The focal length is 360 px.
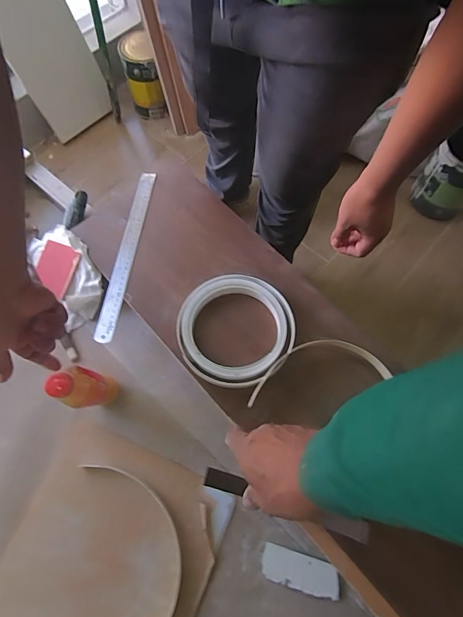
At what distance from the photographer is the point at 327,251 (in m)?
1.10

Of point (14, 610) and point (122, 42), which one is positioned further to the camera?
point (122, 42)

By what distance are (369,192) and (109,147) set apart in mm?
1148

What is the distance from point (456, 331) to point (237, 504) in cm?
77.7

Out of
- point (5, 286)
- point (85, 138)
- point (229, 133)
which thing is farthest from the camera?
point (85, 138)

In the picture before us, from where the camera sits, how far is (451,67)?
350 mm

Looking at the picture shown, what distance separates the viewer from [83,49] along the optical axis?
1188mm

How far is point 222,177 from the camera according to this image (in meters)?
1.02

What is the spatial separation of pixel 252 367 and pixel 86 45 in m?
1.26

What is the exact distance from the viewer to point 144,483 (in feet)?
1.76

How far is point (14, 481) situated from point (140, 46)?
4.230ft

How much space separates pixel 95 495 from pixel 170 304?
0.30 metres

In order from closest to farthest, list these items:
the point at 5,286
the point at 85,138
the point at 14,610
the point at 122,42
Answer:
the point at 5,286
the point at 14,610
the point at 122,42
the point at 85,138

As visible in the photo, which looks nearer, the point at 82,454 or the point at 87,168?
the point at 82,454

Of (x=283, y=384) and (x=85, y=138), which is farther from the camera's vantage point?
(x=85, y=138)

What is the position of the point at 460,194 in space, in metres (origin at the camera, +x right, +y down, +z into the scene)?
(0.649, -0.322, 1.025)

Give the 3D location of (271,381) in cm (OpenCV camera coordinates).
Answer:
(5.8, 10.6, 52.7)

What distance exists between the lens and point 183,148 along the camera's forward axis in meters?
1.29

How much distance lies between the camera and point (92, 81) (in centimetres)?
124.1

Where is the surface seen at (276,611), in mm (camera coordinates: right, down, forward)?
(61, 407, 487)

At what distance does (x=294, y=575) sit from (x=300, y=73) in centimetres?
65.6

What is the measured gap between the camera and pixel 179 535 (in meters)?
0.50

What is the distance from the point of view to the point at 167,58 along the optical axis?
3.488 feet
